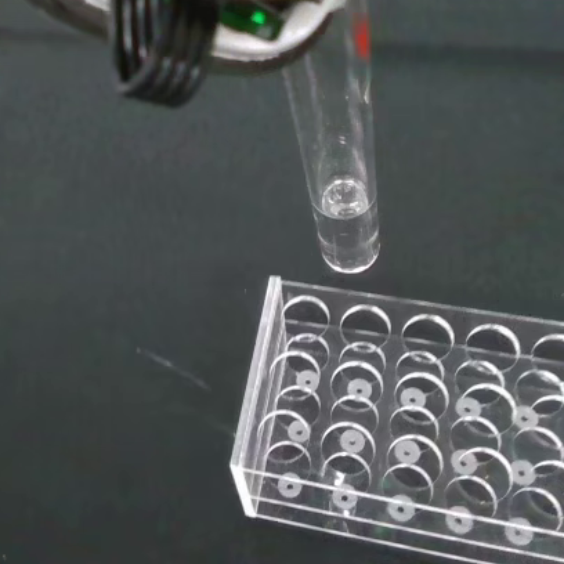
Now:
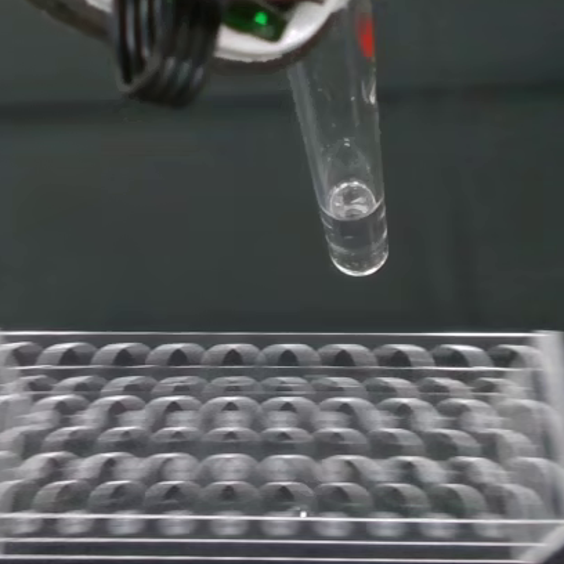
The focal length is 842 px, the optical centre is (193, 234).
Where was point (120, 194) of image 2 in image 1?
[404, 148]
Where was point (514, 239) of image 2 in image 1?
out of view
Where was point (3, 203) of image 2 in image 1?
[275, 146]
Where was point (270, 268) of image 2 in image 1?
out of view
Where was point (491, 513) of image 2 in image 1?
out of view
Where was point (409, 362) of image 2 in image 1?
out of view
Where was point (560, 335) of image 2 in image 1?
out of view
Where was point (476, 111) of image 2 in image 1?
out of view
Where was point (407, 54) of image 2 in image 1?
out of view
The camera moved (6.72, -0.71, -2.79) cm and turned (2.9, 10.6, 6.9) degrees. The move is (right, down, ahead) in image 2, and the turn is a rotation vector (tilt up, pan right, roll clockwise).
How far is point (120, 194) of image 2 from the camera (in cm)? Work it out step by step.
Same point in image 1: (404, 148)
Lens distortion: small
Corrected for the turn = (404, 148) rotated by (-2.9, -10.6, -6.9) degrees = (235, 178)
Shift in x = 235 - 120 = 115 px
Pixels from centre = 235 - 193 = 42 px
Depth = (focal length × move right - pixels from centre × move ahead) / shift = (842 × 6.72 - 42 × (-2.79)) / 115 = (5658.24 - (-117.18)) / 115 = 5775.42 / 115 = 50.2 cm
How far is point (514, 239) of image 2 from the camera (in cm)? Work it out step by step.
Same point in image 1: out of view, so can't triangulate
Depth ≈ 47.5 cm
